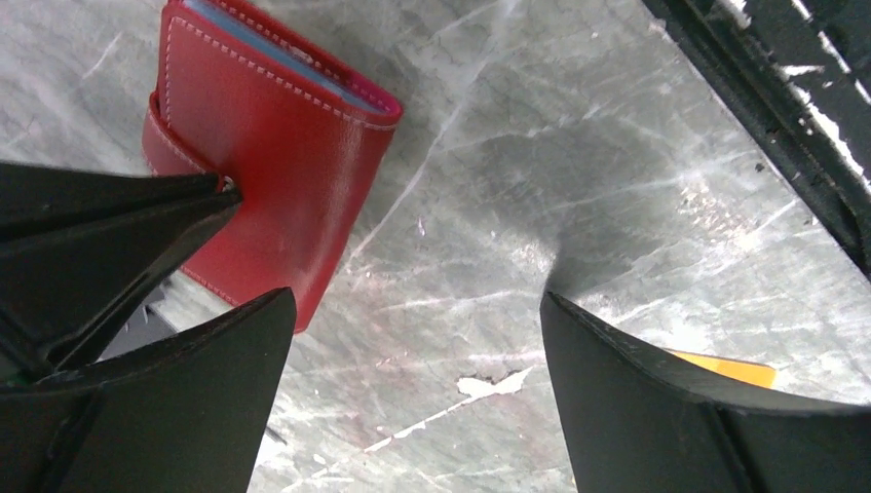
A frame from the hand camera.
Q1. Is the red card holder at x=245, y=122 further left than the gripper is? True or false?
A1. true

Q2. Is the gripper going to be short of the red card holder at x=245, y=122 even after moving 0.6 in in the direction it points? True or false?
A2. true

